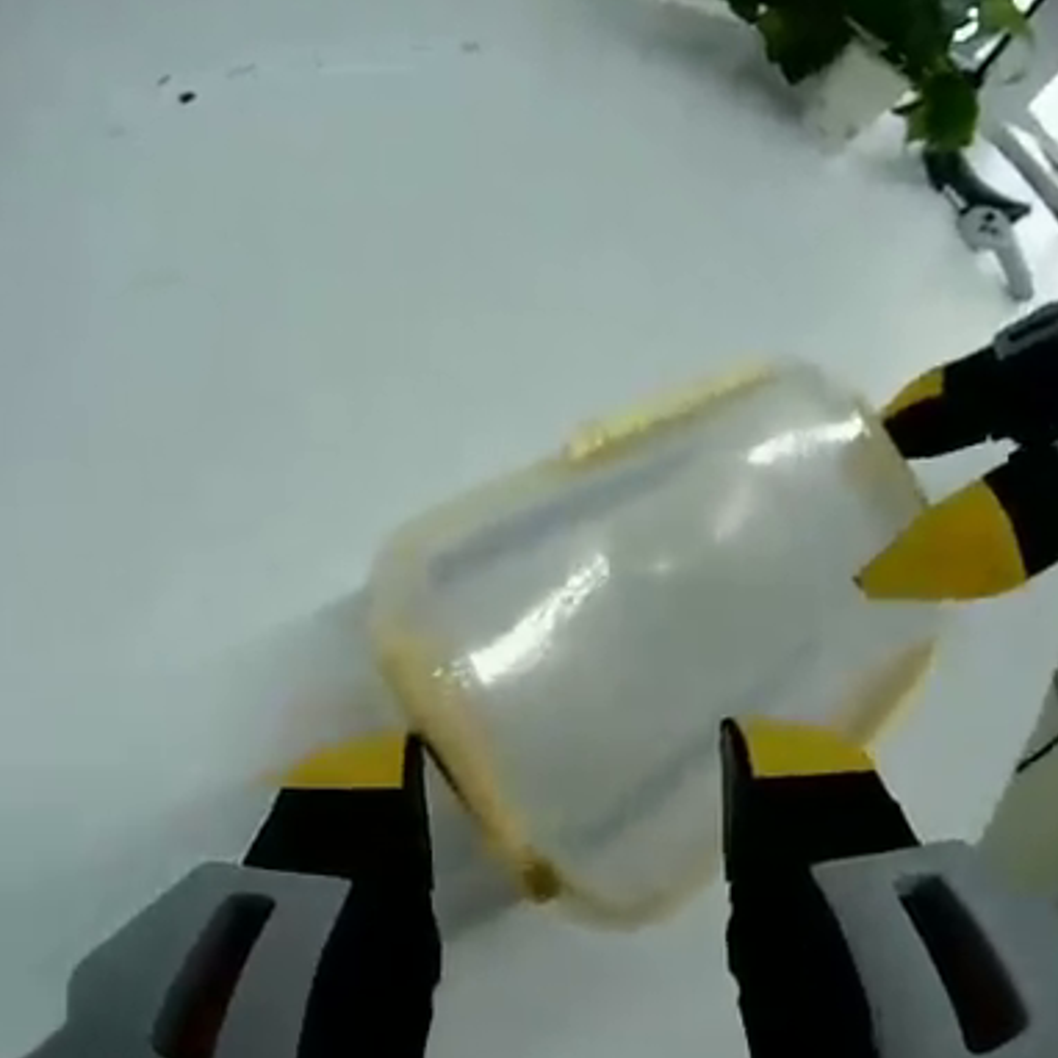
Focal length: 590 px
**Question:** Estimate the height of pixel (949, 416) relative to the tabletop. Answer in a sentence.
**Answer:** It's 9.8 cm up.

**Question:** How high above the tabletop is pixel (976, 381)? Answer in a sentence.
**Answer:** Its height is 11.3 cm.

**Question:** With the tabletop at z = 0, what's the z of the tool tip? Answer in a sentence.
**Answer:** The drop is 6.7 cm.

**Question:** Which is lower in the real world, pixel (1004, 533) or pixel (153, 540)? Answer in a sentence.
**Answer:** It's pixel (153, 540).

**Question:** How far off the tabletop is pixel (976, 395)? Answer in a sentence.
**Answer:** It's 11.1 cm up.

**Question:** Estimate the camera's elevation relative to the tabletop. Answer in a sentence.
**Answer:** It's 19.3 cm up.

